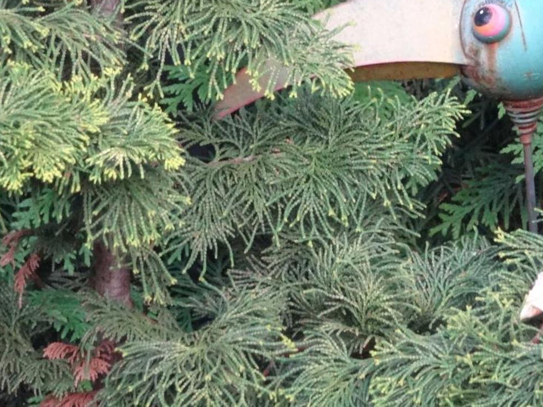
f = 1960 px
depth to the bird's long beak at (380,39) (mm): 1508
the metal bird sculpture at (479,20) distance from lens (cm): 148.3
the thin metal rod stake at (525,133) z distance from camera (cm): 155.5
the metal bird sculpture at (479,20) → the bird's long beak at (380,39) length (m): 0.079
